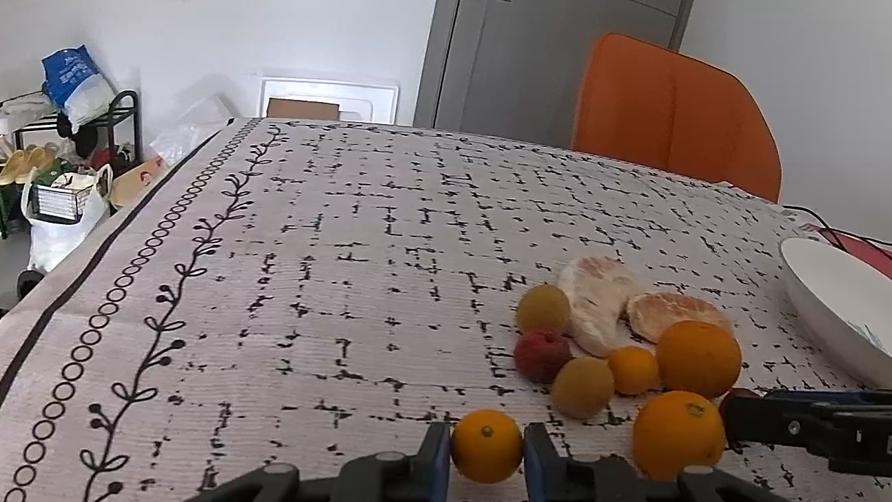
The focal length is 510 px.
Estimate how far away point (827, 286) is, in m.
0.387
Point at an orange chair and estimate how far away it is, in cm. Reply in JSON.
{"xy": [675, 119], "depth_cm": 85.6}
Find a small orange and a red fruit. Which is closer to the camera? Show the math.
Small orange: pixel (487, 445), depth ≈ 14.0 cm
Red fruit: pixel (542, 355), depth ≈ 22.3 cm
Compare the depths: 14.0 < 22.3
Closer to the camera: small orange
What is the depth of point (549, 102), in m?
1.697
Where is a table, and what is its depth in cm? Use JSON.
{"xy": [358, 240], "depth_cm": 28.9}
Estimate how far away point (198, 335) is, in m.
0.202
